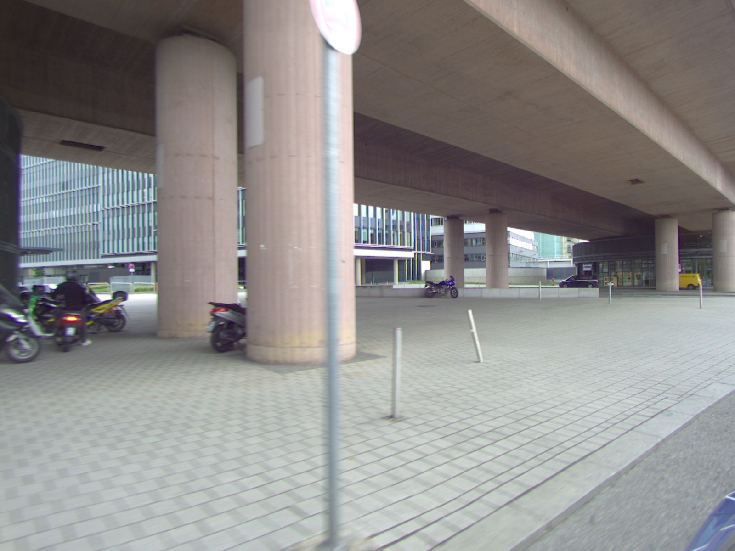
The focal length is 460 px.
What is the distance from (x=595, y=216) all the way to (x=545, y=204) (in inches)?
591

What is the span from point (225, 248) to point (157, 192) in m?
2.10

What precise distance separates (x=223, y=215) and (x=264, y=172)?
432 centimetres

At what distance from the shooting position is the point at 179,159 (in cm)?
1111

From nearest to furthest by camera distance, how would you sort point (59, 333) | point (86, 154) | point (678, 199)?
point (59, 333), point (86, 154), point (678, 199)

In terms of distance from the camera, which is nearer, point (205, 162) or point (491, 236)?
point (205, 162)

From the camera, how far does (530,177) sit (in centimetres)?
4141

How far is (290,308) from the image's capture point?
7.56 meters

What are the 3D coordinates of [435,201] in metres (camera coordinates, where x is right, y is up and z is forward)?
(5.73, 6.03, 38.50)

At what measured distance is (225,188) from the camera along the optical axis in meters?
11.6

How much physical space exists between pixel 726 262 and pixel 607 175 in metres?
22.8

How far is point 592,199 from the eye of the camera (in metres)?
53.3

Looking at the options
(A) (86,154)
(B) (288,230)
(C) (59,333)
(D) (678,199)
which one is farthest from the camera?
(D) (678,199)

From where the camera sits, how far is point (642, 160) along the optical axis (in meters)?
25.8

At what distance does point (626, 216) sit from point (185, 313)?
71.3 metres

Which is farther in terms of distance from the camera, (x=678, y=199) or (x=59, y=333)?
(x=678, y=199)

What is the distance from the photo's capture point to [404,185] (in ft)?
105

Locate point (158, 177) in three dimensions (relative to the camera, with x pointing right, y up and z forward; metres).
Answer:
(-5.19, 2.33, 11.34)

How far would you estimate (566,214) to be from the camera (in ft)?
167

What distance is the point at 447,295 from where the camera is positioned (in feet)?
83.9

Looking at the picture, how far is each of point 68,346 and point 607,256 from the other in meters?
74.8

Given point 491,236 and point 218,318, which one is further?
point 491,236

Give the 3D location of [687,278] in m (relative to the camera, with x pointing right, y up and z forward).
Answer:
(39.37, -0.43, 55.57)
